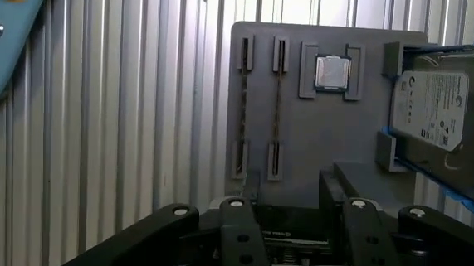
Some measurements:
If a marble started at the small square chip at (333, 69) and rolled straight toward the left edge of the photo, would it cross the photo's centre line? yes
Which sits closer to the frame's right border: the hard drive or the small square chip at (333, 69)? the hard drive
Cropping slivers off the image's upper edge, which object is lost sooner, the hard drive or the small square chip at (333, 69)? the small square chip
